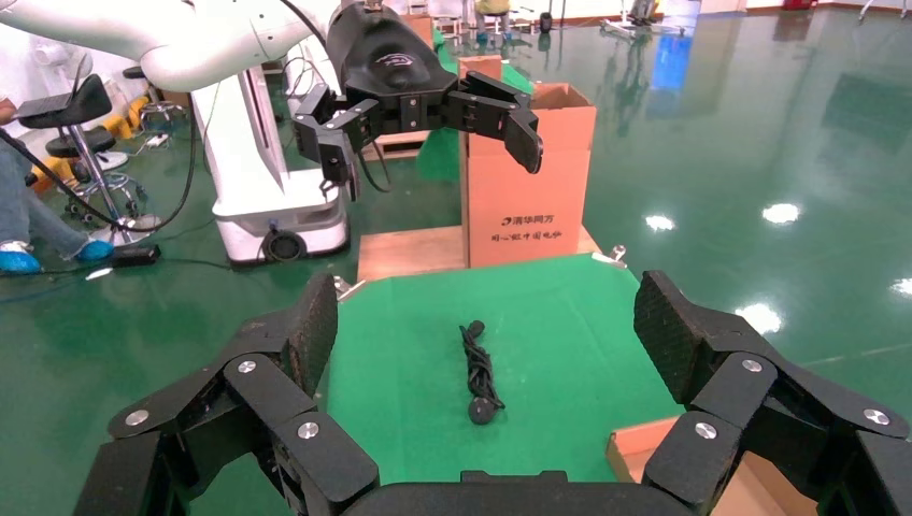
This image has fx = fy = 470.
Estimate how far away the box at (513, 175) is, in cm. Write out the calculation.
Actual span ~ 40.7 cm
Opposite edges: (461, 175), (586, 175)
Apparent span = 586 - 461 = 125 px
Depth = focal length * actual span / apparent span = 470 * 40.7 / 125 = 153.0 cm
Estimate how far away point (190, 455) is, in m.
0.091
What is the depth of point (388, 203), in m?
2.607
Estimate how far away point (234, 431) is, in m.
0.097
